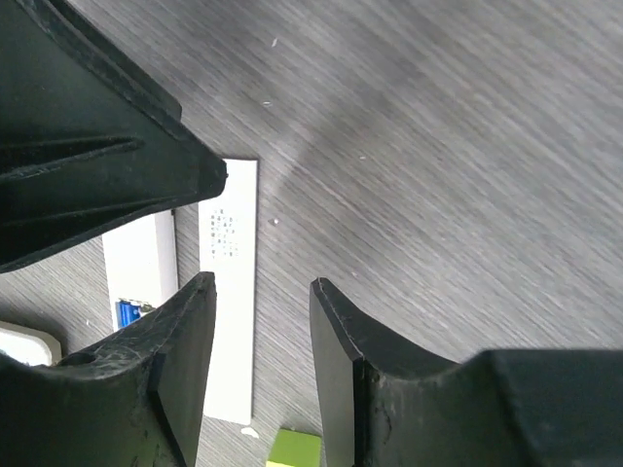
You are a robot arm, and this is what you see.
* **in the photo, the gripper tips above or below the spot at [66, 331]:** above
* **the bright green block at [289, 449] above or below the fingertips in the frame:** below
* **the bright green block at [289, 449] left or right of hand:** right
